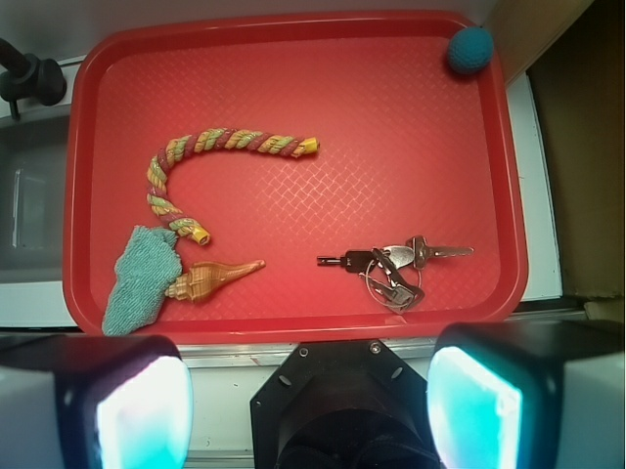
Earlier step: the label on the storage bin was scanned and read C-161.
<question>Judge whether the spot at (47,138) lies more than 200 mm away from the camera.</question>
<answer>Yep.</answer>
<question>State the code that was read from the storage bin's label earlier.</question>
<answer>The storage bin's label read C-161.</answer>
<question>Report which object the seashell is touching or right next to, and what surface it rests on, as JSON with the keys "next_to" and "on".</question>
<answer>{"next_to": "teal cloth", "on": "red tray"}</answer>
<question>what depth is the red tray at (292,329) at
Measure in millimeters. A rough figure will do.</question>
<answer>287</answer>
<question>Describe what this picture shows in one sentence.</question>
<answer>A gripper's camera looks down at a red tray holding a twisted multicolored rope, a teal cloth, a seashell, a bunch of keys and a blue ball.</answer>
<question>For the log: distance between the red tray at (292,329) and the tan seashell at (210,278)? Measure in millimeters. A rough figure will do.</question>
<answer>88</answer>
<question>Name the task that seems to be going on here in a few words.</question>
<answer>Picking up objects from a tray</answer>
